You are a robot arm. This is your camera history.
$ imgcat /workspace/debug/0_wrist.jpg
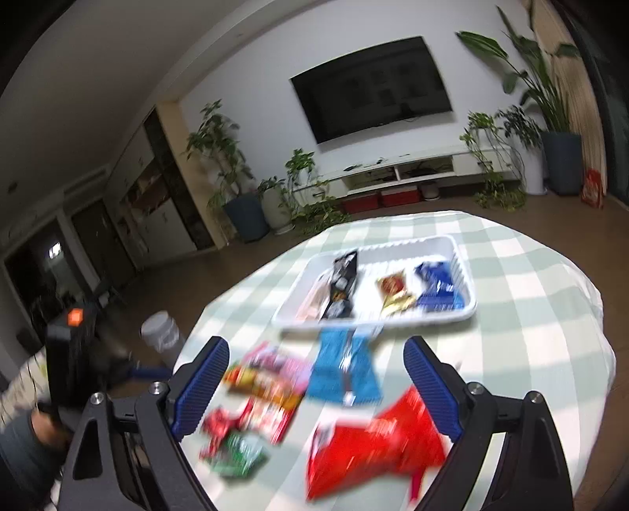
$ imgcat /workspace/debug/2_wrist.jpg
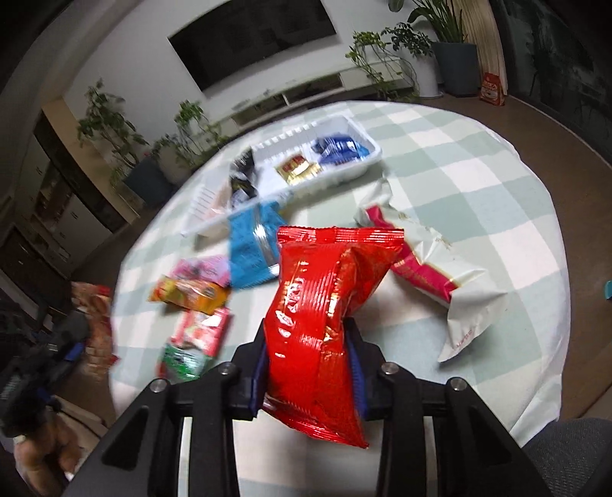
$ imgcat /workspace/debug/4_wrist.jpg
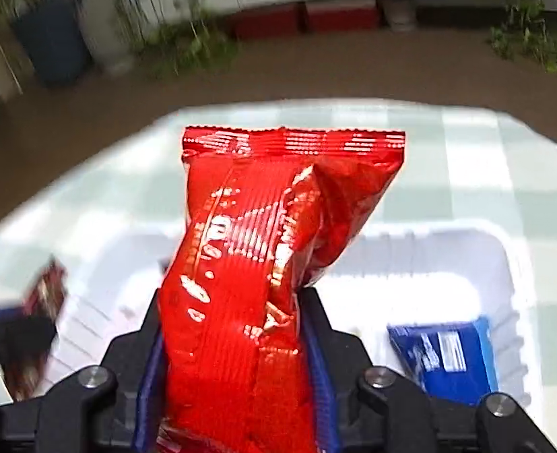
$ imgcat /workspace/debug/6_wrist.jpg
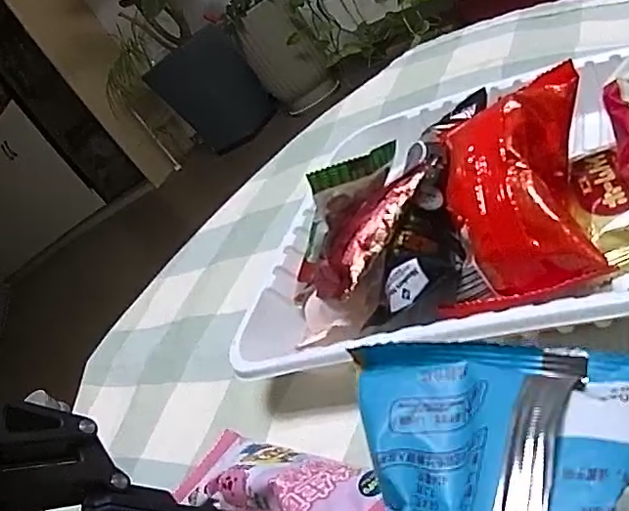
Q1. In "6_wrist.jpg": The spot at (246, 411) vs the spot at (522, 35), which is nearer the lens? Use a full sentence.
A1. Of the spot at (246, 411) and the spot at (522, 35), the one in front from the camera's view is the spot at (246, 411).

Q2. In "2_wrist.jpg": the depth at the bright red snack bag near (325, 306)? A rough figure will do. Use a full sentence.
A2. The bright red snack bag near (325, 306) lies at roughly 0.09 m from the camera.

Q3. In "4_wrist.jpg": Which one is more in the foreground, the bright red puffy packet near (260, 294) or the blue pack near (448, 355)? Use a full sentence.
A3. Between the bright red puffy packet near (260, 294) and the blue pack near (448, 355), the one that comes first in depth is the bright red puffy packet.

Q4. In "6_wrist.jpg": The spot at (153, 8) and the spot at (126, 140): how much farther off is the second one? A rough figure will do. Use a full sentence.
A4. Measured from the camera, the spot at (126, 140) sits behind the spot at (153, 8) by 0.61 m.

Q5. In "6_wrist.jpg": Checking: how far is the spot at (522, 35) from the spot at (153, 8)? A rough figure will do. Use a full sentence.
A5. Measured point to point, the spot at (522, 35) and the spot at (153, 8) are 2.42 m apart.

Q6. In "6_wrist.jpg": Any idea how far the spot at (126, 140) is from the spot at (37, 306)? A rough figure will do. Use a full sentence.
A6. The vector from the spot at (126, 140) to the spot at (37, 306) has a length of 1.09 m.

